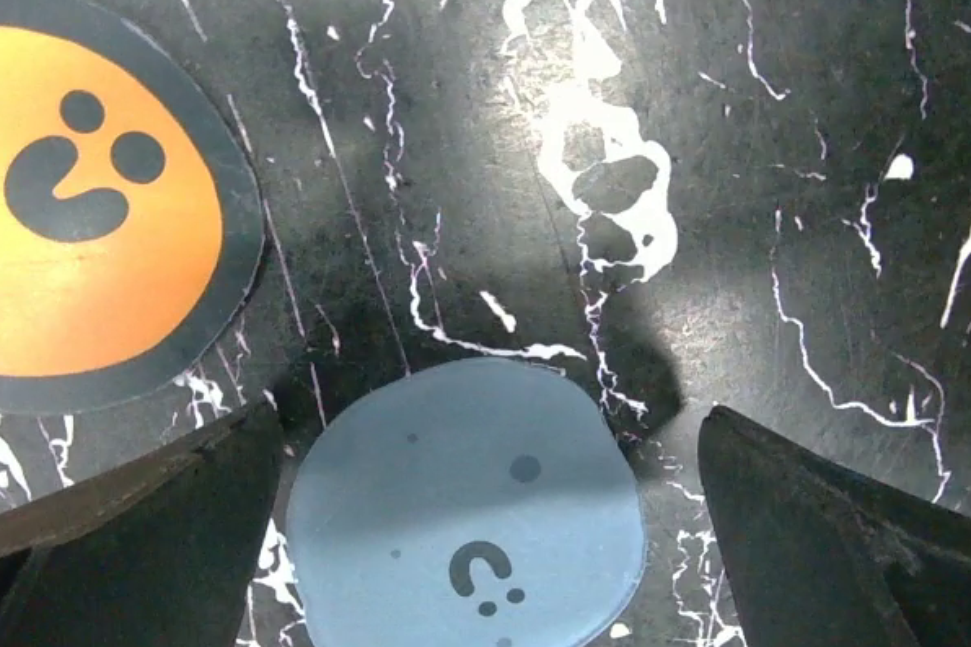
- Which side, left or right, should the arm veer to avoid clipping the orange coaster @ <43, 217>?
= right
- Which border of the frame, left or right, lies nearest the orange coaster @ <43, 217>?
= left
